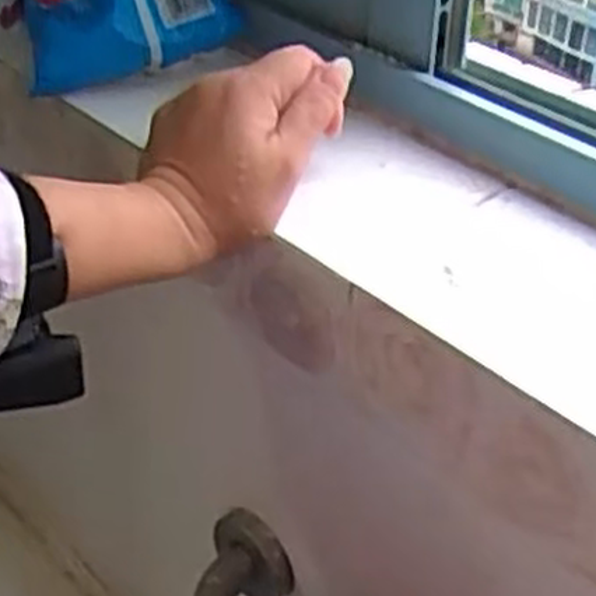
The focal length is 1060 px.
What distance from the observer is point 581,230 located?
51.0 cm

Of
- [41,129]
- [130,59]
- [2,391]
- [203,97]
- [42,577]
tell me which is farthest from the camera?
[42,577]

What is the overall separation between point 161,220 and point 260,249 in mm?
53

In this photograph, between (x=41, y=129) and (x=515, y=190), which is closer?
(x=515, y=190)

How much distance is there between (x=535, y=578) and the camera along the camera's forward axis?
0.475 metres

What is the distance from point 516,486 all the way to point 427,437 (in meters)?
0.050

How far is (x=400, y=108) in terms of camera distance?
0.567 metres

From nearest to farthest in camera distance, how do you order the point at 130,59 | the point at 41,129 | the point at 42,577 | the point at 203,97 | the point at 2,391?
the point at 2,391
the point at 203,97
the point at 130,59
the point at 41,129
the point at 42,577

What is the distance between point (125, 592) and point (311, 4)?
550mm

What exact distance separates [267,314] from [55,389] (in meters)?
0.123

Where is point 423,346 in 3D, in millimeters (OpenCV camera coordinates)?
(52, 20, 455)

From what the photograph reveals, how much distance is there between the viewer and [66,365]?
45.5cm

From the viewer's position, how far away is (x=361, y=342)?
0.488 meters

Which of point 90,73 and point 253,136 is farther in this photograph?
point 90,73

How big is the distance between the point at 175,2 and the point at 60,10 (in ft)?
0.217

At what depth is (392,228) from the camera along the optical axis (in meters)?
0.547

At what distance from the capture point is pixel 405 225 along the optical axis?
1.784ft

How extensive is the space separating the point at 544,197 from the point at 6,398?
0.270 metres

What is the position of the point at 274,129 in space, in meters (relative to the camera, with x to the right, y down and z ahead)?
(-0.011, -0.078, 0.491)

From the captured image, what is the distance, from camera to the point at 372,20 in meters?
0.604

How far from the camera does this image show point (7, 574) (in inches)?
39.97

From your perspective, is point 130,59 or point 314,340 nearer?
point 314,340

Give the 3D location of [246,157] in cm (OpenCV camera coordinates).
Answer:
(-2.3, -6.4, 48.1)
